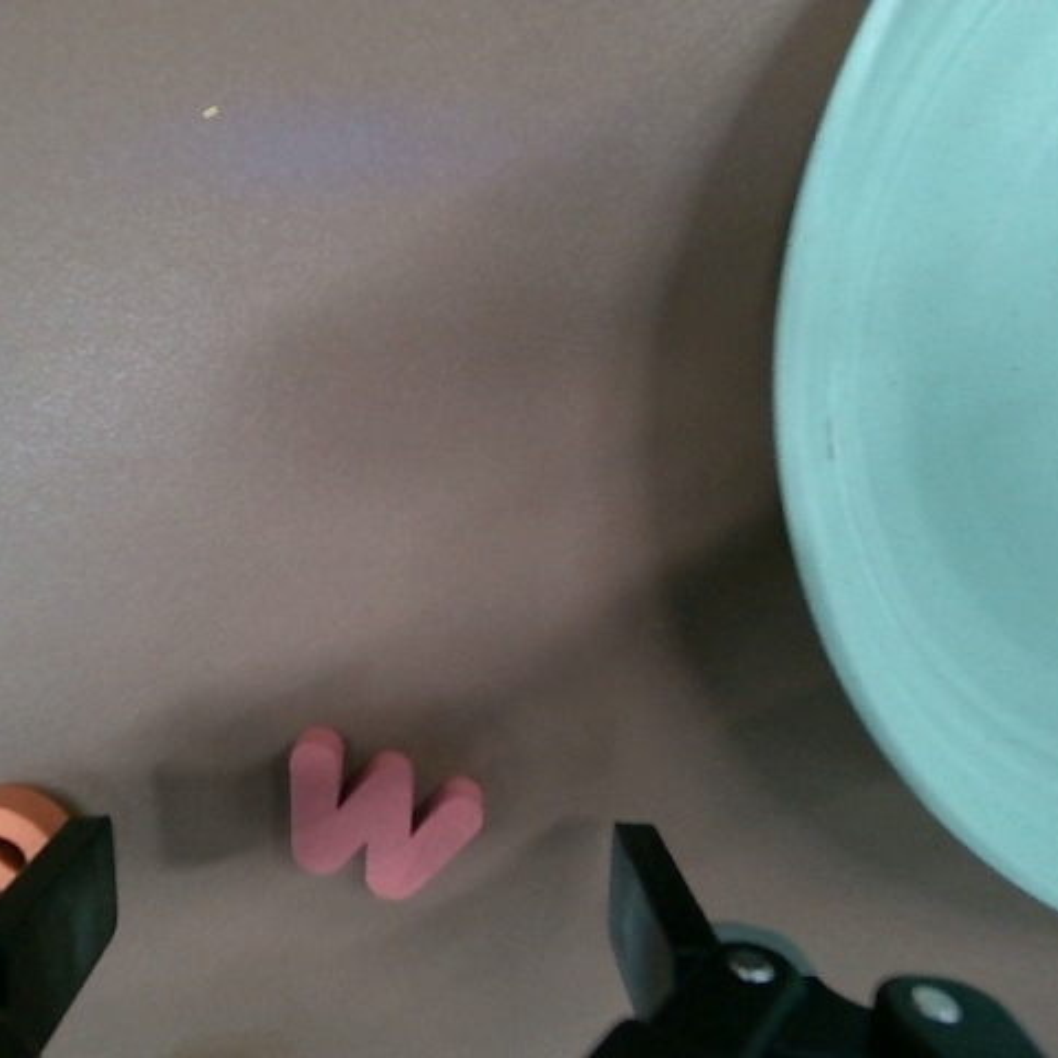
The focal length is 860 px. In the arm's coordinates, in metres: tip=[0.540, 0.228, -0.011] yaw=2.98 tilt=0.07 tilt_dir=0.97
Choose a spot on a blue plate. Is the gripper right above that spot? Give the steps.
Blue plate: pixel (953, 395)
Where the gripper would land: (370, 842)
Gap right in the image ≈ 0.096 m
Gap up in the image ≈ 0.084 m
Image right, in the arm's axes = (cos(yaw), sin(yaw)) = (cos(2.98), sin(2.98)) = (-0.987, 0.161)
Image up, in the arm's axes = (-sin(yaw), cos(yaw)) = (-0.161, -0.987)
Move = gap right × image right + gap up × image up = 0.096 × (-0.987, 0.161) + 0.084 × (-0.161, -0.987) = (-0.108, -0.067) m
Target = tip + move = (0.540, 0.228) + (-0.108, -0.067) = (0.432, 0.161) m
Length of the move = √((-0.108)² + (-0.067)²) = 0.127 m
Lined up (within 0.02 m)? 0.127 ≥ 0.02, so no
